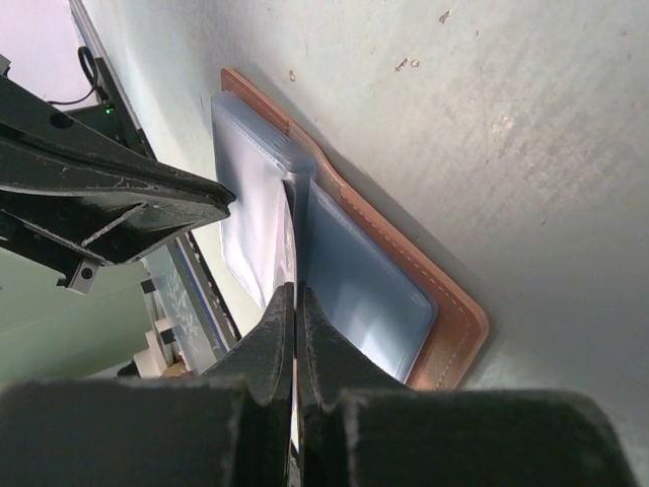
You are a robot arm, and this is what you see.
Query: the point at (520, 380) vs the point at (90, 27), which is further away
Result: The point at (90, 27).
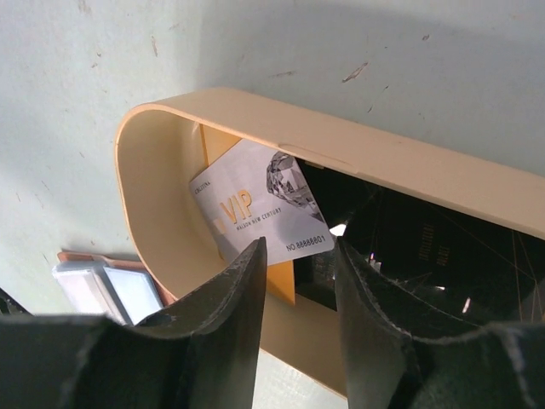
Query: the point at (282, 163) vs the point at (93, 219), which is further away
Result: The point at (93, 219).
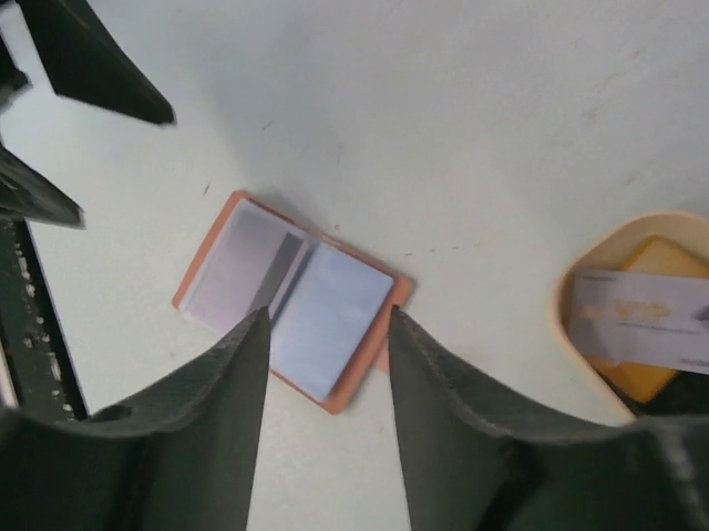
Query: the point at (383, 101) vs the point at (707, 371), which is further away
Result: The point at (383, 101).
